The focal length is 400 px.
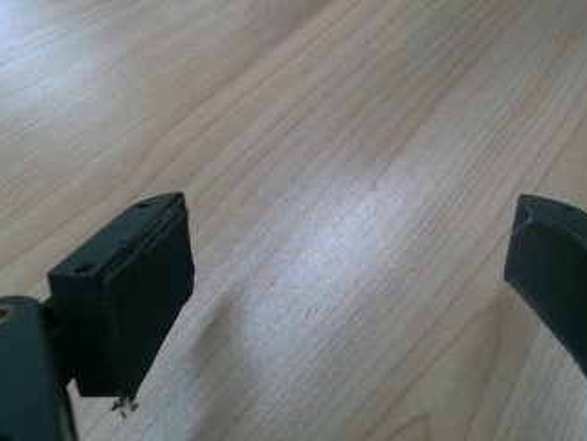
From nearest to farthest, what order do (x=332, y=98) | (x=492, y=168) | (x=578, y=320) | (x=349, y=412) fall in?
1. (x=578, y=320)
2. (x=349, y=412)
3. (x=492, y=168)
4. (x=332, y=98)

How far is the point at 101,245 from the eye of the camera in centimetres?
7.7

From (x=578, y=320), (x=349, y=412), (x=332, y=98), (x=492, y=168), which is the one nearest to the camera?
(x=578, y=320)

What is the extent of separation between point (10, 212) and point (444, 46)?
0.18m

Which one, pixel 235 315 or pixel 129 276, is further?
pixel 235 315

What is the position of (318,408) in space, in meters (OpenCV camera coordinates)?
(0.007, 0.051, 0.108)

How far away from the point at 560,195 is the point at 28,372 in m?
0.16

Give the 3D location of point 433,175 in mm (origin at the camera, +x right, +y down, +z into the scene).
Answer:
(51, -16, 141)

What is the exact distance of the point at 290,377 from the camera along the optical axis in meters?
0.11

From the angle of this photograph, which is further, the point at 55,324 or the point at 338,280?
the point at 338,280

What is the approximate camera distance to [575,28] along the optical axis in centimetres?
17.5

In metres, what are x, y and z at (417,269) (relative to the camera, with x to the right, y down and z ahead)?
(0.040, 0.016, 0.124)

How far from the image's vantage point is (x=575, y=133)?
0.481 feet

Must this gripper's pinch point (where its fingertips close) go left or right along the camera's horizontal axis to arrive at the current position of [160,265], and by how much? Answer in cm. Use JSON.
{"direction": "left", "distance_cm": 4.7}

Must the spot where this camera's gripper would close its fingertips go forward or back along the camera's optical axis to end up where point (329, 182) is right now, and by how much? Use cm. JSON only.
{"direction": "forward", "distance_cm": 3.2}

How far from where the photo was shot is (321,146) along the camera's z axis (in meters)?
0.15

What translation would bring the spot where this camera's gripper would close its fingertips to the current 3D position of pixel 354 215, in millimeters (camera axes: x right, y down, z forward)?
(2, -4, 25)

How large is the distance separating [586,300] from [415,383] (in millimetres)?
54

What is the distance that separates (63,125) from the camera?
16.2cm

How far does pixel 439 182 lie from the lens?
13.9cm

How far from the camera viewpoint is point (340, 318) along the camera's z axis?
0.12 meters

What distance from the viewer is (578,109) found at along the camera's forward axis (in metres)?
0.15

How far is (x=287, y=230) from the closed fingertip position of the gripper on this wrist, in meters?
0.03

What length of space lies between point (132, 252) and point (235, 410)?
5.7 cm

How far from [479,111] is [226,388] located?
0.14m

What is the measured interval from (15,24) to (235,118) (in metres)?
0.12

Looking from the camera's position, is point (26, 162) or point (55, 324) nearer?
point (55, 324)
